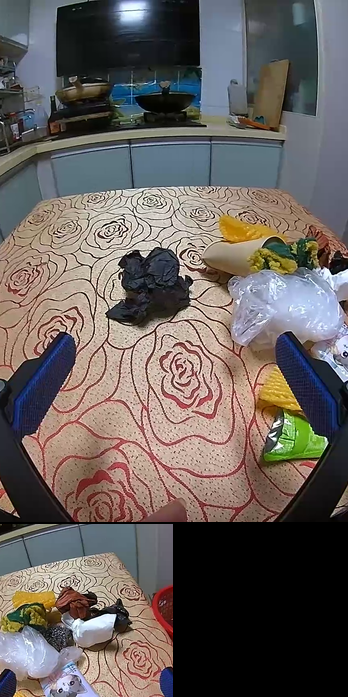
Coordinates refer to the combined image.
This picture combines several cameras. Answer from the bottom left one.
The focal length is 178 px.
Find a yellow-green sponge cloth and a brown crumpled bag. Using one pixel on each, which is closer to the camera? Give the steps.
Yellow-green sponge cloth: at (26, 615), depth ≈ 22.6 cm
Brown crumpled bag: at (75, 602), depth ≈ 26.6 cm
Depths: 22.6 < 26.6
Closer to the camera: yellow-green sponge cloth
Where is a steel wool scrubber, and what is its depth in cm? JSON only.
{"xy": [59, 635], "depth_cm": 25.9}
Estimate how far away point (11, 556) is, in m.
1.031
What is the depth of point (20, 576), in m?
0.566
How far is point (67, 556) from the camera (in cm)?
111.4
